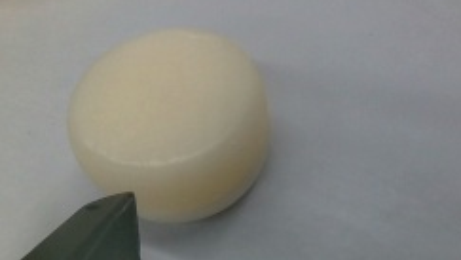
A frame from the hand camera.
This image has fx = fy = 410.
Prompt: The white ball at (169, 126) less wide than 2.7 centimeters?
Response: nope

